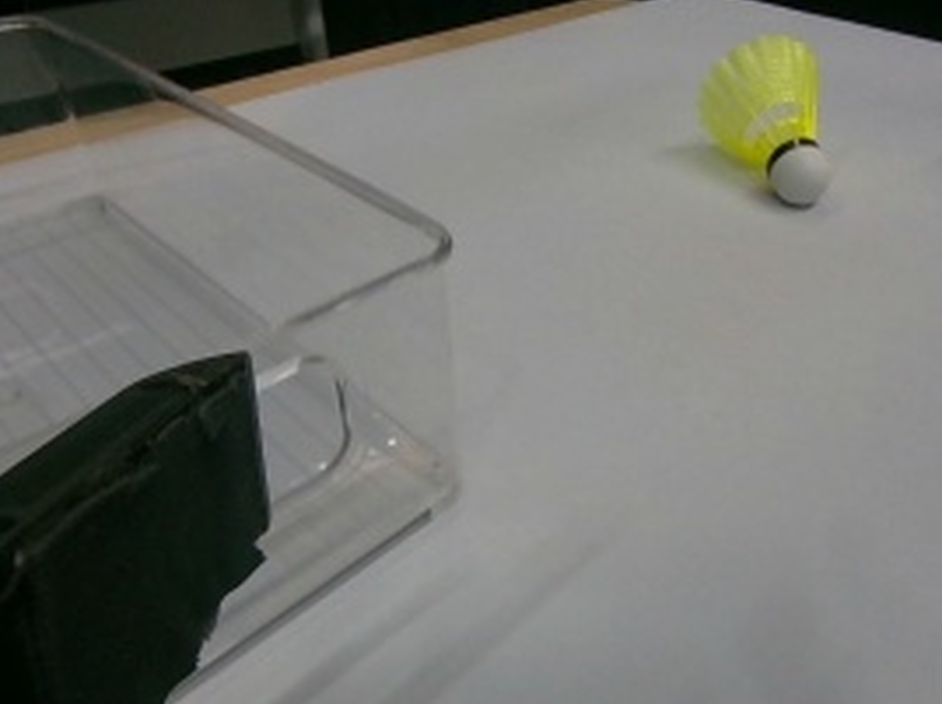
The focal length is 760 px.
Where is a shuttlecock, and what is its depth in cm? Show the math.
Position in the image: (761, 85)
Edge pixels: (710, 129), (818, 117)
Size in pixels = √((818 - 710)² + (129 - 117)²) = 109 px
Actual size ≈ 5.3 cm
Depth = focal length × actual size / size in pixels = 760 × 5.3 / 109 = 37.0 cm
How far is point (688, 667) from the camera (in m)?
0.175
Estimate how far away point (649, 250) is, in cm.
32.2
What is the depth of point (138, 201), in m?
0.308
